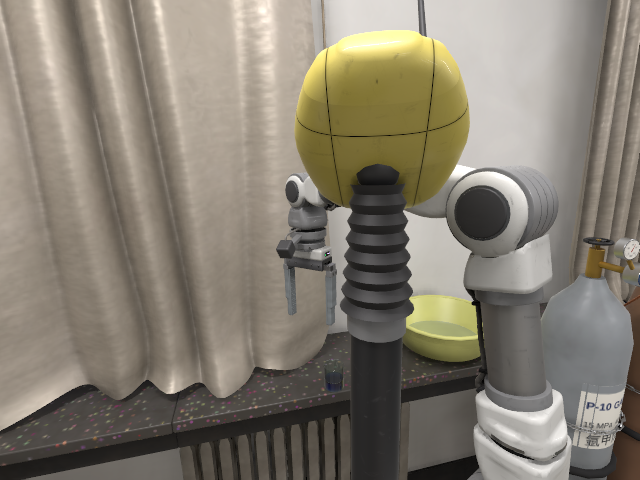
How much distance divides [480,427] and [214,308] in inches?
30.52

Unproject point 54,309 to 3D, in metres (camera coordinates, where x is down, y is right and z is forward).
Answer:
(0.195, -0.743, 0.947)

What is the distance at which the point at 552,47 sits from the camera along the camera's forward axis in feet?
4.234

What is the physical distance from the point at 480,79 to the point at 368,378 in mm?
1298

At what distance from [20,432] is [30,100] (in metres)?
0.839

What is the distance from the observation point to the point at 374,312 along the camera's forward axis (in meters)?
0.301

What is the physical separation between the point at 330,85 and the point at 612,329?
1.042 meters

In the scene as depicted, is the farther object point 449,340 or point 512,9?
point 512,9

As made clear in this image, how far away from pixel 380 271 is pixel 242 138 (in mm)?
793

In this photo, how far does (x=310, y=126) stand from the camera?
10.51 inches

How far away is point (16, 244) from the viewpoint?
86.1 cm

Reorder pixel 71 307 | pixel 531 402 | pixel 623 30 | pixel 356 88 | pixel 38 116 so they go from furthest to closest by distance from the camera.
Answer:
1. pixel 623 30
2. pixel 71 307
3. pixel 38 116
4. pixel 531 402
5. pixel 356 88

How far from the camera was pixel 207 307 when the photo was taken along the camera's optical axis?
0.974m

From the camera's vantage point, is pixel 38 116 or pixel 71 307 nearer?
pixel 38 116

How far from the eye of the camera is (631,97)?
128.4 cm

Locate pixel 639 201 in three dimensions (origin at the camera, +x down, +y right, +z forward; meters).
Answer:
(-0.156, 1.298, 1.375)

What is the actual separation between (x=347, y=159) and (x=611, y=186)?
1529mm

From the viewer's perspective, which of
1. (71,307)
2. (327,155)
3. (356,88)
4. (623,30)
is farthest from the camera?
(623,30)

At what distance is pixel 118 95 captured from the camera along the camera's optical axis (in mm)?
816

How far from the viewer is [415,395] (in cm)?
110.4

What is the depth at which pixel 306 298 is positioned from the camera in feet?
3.518

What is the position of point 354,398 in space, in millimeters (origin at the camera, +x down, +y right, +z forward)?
(160, 35, 342)

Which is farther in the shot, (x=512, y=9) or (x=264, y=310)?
(x=512, y=9)
